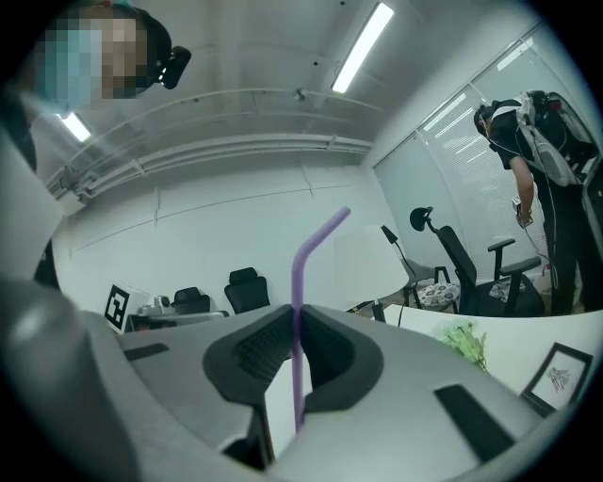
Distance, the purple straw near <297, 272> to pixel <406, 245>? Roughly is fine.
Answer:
10 feet
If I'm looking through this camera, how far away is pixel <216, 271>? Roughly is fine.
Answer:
5 feet
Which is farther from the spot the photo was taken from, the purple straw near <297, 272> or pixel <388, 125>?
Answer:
pixel <388, 125>
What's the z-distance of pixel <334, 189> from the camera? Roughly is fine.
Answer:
8 feet
